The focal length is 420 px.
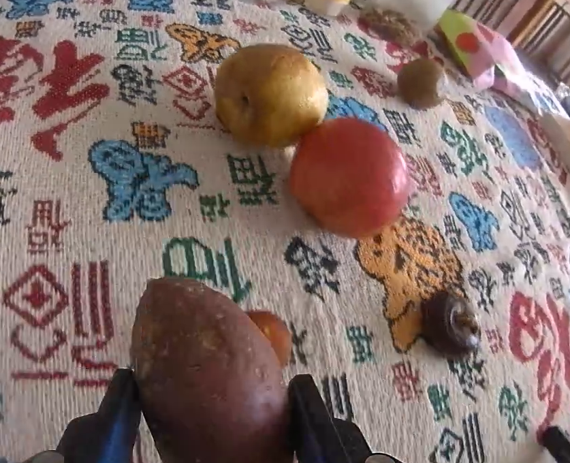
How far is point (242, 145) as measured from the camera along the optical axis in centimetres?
26.1

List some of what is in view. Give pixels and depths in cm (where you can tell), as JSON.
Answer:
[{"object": "small orange fruit", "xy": [272, 336]}, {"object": "yellow pear", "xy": [272, 94], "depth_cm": 22.1}, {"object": "purple-brown sweet potato", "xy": [210, 404], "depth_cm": 8.9}, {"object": "kiwi", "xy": [419, 82], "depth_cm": 35.1}, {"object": "patterned tablecloth", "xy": [54, 206], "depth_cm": 19.2}, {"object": "red apple", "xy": [350, 176], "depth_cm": 21.5}]

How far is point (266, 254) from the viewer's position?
226 millimetres

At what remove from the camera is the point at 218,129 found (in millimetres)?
262

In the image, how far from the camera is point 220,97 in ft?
0.80

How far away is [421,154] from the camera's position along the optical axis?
0.34 m

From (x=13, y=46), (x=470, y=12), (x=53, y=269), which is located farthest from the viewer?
(x=470, y=12)

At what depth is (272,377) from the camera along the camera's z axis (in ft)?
0.34

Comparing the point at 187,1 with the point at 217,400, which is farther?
the point at 187,1

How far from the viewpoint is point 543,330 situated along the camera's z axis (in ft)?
0.98

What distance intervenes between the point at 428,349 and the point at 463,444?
6.4cm

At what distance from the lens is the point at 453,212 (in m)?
0.32

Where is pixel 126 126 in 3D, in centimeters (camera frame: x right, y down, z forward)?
(-9.3, -6.5, 23.6)

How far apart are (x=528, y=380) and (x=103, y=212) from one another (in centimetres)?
30.9

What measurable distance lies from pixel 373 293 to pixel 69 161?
0.19 m

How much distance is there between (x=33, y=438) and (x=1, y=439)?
15 mm

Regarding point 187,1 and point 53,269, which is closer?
point 53,269

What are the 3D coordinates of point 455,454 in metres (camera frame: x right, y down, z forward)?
(0.107, 0.126, 0.210)
